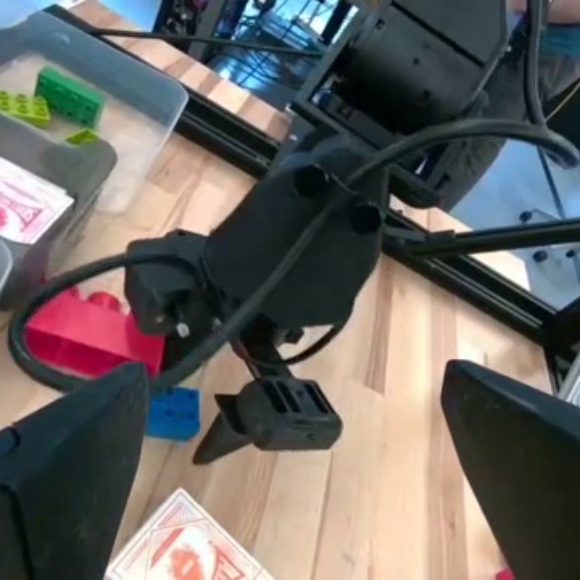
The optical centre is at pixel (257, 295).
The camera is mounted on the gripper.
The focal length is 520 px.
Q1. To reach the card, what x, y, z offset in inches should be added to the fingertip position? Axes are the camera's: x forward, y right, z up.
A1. [10.5, -7.5, 3.3]

